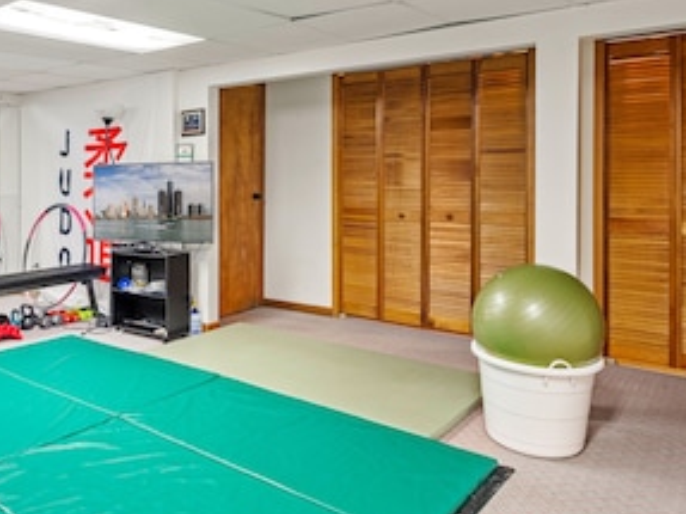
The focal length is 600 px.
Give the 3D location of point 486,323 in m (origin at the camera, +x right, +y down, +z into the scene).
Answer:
(0.73, 0.33, 3.48)

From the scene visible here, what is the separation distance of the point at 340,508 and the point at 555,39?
3.36 metres

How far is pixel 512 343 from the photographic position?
338 centimetres

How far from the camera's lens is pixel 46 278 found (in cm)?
521

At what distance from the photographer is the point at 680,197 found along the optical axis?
4.60m

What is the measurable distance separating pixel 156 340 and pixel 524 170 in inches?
138

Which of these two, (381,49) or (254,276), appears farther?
(254,276)

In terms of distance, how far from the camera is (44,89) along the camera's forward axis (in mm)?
6689

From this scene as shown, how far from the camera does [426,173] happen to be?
5799 millimetres

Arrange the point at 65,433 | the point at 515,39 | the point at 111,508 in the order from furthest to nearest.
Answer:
the point at 515,39
the point at 65,433
the point at 111,508

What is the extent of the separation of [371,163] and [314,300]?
1.60 meters

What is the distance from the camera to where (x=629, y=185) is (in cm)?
471

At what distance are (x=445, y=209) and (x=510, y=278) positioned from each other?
232 centimetres

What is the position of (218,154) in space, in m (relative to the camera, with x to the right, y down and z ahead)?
(-1.26, -1.04, 5.77)

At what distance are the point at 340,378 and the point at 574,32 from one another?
113 inches

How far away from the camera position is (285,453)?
3.17 metres

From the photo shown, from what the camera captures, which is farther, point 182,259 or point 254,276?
point 254,276

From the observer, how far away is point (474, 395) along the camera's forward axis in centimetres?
420

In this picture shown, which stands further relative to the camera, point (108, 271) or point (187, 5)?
point (108, 271)

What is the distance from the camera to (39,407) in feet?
11.4

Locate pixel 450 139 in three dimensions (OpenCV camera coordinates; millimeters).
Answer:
(933, -1111, 5649)

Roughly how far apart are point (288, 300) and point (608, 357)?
10.2 feet

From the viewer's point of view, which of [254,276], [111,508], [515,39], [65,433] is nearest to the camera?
[111,508]
